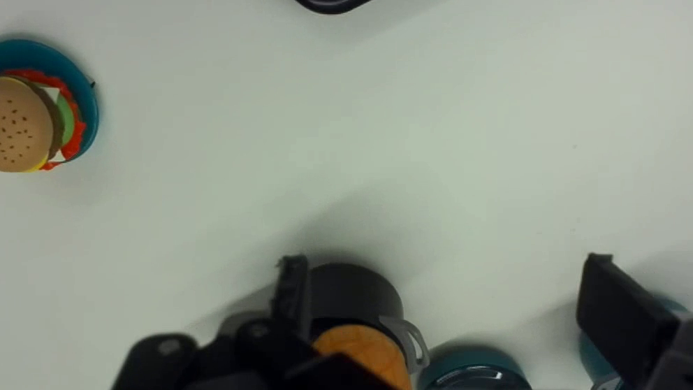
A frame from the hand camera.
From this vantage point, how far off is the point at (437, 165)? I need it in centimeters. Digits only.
43.1
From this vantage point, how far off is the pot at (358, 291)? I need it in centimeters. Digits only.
41.1
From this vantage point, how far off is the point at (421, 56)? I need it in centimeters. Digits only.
39.8
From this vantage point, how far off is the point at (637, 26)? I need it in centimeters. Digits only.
38.9
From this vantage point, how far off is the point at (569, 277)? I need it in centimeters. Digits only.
47.2
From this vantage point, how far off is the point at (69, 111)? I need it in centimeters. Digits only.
39.4
